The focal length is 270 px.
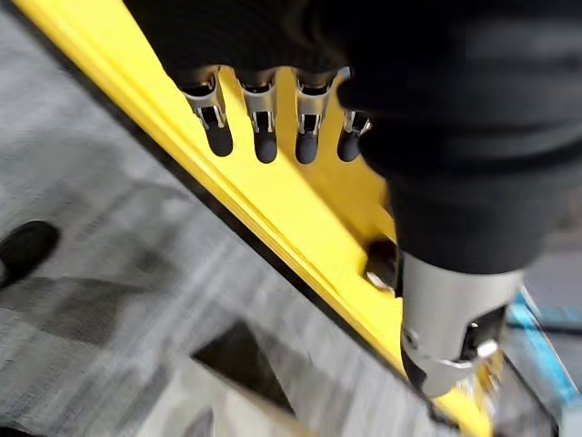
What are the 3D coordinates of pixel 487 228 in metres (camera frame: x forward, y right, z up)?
(0.068, 0.046, -0.001)

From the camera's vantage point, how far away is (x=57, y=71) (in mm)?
531

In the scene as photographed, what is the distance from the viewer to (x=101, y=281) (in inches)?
20.50

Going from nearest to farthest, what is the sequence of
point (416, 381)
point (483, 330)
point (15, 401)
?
point (483, 330)
point (416, 381)
point (15, 401)

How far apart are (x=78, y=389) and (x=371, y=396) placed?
793 millimetres

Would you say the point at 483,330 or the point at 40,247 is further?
the point at 40,247

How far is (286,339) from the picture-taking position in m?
0.737

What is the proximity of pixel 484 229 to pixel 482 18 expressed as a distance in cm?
4.5

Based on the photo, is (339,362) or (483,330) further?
(339,362)

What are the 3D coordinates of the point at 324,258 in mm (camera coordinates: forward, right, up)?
(572, 51, -65)

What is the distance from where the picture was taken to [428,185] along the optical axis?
0.204 ft

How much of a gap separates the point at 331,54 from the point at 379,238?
0.626 meters

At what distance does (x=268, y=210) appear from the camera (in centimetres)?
51.2

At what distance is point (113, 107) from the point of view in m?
0.584

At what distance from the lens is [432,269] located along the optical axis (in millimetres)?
101

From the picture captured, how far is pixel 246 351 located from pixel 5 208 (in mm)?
540

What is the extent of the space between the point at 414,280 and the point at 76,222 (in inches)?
24.48

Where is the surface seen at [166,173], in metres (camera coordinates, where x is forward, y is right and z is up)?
(0.625, -0.301, 0.121)

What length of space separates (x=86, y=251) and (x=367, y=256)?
57.0 cm

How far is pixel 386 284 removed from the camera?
606mm

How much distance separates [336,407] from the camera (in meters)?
0.801

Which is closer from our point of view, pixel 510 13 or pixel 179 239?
pixel 510 13

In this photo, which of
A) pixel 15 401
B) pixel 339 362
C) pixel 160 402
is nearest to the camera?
pixel 15 401
